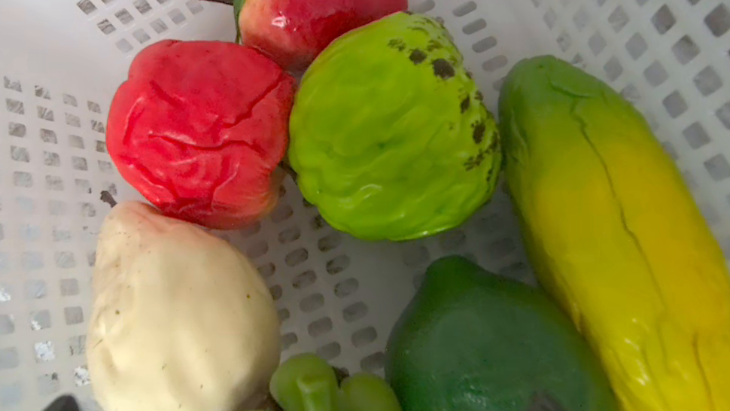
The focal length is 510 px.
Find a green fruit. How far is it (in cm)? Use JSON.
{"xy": [391, 125], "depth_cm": 15.6}
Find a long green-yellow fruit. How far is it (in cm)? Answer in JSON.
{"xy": [627, 260], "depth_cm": 14.2}
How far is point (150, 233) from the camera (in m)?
0.17
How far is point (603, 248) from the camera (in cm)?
14.5
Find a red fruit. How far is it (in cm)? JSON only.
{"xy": [201, 106], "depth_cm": 17.8}
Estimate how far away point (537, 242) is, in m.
0.16
